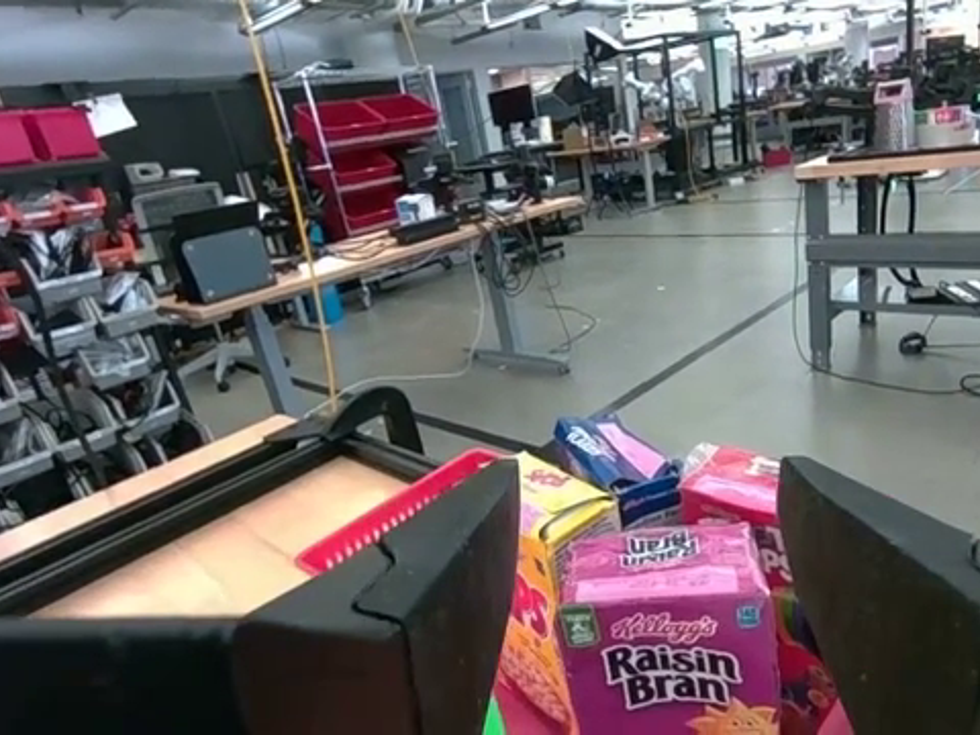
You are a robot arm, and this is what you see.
<question>Distance the end effector must still advance to draw even with the yellow box at (568, 509)? In centimetres, please.</question>
<answer>14.0 centimeters.</answer>
<question>Is the yellow box at (568, 509) higher or lower than the gripper's aim point in the wrist camera, and by what distance? In centimetres, please.</question>
<answer>Down 9.4 centimeters.</answer>
<question>Figure out if the end effector must move up or down in its own image frame to point at the purple Raisin Bran box at (664, 615).</question>
<answer>Down.</answer>
